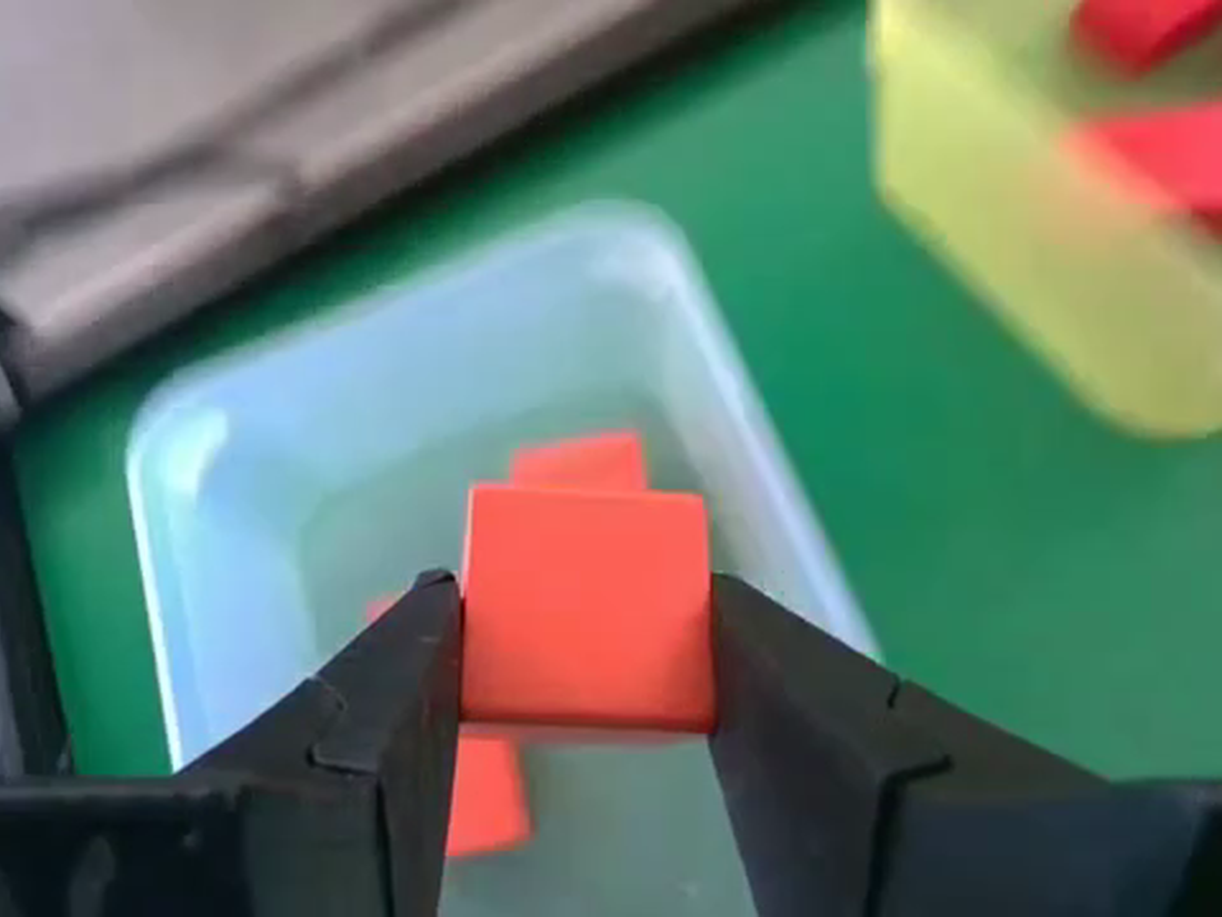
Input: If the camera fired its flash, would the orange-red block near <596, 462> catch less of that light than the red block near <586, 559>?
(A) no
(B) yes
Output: (B) yes
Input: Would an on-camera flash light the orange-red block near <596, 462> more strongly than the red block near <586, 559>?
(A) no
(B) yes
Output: (A) no
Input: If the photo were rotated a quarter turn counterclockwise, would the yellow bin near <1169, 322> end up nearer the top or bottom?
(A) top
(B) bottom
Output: (A) top
